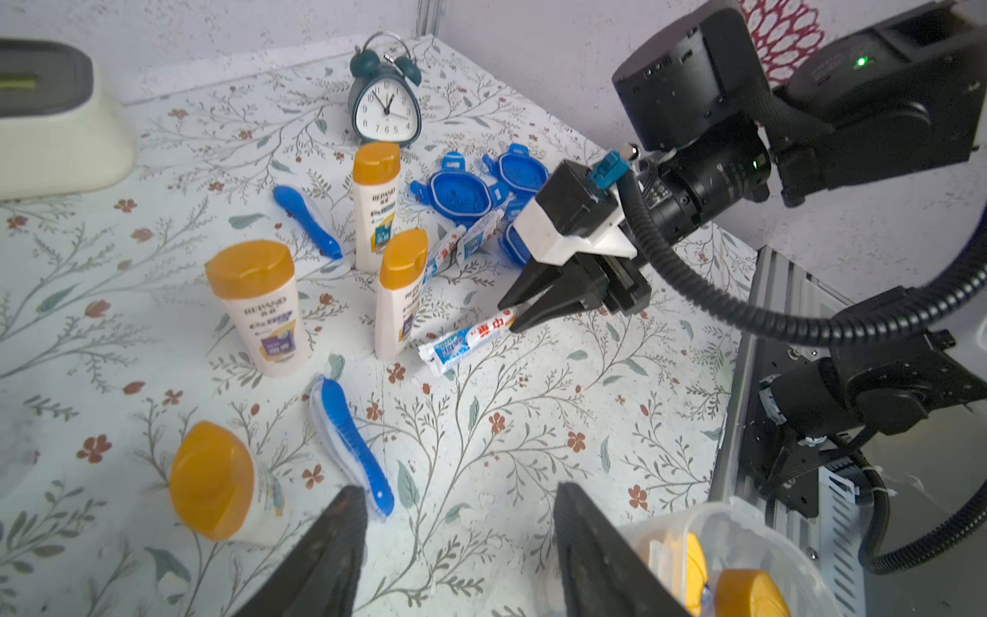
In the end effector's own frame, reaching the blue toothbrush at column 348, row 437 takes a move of 3.4 in to the left, 4.0 in down and 4.6 in forward.
